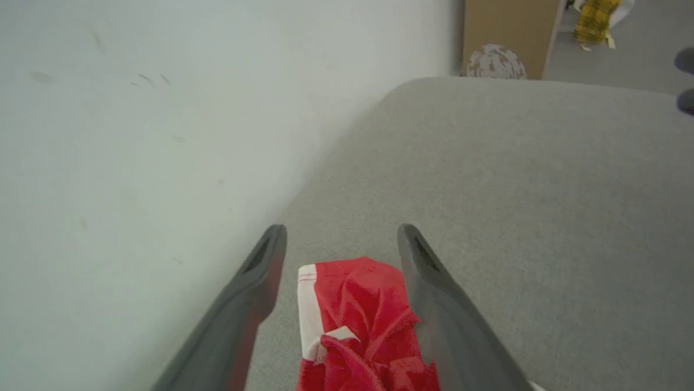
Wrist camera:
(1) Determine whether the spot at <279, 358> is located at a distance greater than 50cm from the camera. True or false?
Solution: False
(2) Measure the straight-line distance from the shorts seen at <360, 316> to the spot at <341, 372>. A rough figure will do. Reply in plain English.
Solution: approx 5cm
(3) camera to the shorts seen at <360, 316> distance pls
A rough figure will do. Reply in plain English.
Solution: Roughly 25cm.
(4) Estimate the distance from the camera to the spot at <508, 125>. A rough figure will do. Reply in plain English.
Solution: It's roughly 37cm from the lens.
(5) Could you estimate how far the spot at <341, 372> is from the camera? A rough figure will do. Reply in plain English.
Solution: I'd say 21cm.
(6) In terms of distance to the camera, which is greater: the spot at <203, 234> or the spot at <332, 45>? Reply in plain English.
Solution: I think the spot at <332, 45>.
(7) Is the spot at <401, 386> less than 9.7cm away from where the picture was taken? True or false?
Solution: False
